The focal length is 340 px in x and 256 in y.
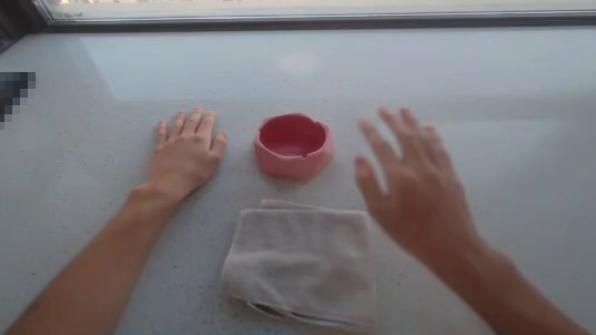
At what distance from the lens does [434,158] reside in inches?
14.18

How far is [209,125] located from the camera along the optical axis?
19.74 inches

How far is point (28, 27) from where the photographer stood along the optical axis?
0.647 meters

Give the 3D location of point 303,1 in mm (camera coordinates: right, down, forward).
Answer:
(18, -503, 703)

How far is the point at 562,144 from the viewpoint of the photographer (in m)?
1.272

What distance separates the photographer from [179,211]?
1.457ft

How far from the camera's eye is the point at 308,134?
49.3cm

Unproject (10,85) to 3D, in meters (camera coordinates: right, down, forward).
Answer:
(-0.574, -0.201, 0.602)

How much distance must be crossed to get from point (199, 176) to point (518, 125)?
3.432 feet

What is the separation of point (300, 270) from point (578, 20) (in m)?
0.980

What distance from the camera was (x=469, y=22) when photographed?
74.7 cm

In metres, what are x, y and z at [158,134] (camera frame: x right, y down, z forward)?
(-0.210, -0.061, 0.503)

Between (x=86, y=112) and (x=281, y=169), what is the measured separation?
371mm

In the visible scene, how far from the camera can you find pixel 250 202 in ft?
1.520

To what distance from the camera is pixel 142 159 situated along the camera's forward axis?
0.489m
